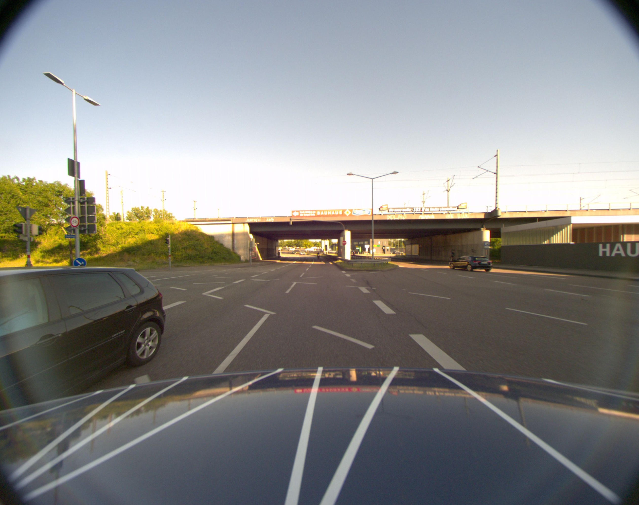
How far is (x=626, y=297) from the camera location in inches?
351

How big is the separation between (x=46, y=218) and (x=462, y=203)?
45191 mm

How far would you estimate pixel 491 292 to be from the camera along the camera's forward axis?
30.9ft

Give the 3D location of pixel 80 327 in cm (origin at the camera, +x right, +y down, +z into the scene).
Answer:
(-262, 79, 245)

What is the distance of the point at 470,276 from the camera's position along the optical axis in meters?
16.8

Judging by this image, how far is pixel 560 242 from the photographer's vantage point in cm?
2233

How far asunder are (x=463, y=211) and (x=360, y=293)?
29.7 m

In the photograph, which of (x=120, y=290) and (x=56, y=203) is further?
(x=56, y=203)

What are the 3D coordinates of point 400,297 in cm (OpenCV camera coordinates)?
(290, 156, 817)

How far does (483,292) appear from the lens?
9451mm

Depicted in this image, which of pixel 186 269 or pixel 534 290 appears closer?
pixel 534 290

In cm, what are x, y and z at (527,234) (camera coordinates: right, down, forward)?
(2386, -239, 2589)

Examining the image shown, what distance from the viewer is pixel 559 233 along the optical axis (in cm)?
2232

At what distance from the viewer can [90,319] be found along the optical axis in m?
2.53

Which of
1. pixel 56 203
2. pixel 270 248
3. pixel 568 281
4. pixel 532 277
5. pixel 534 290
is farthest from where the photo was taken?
pixel 270 248

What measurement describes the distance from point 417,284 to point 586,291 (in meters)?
7.11

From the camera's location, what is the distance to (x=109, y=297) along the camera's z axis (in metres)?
2.84

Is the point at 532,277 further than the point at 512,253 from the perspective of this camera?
No

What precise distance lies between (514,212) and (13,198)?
59919 mm

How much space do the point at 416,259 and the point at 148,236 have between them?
4896 centimetres

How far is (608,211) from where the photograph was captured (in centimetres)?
2911

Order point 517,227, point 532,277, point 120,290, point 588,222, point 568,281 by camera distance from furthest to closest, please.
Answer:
point 517,227
point 588,222
point 532,277
point 568,281
point 120,290

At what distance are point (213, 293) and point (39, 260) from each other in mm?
35241
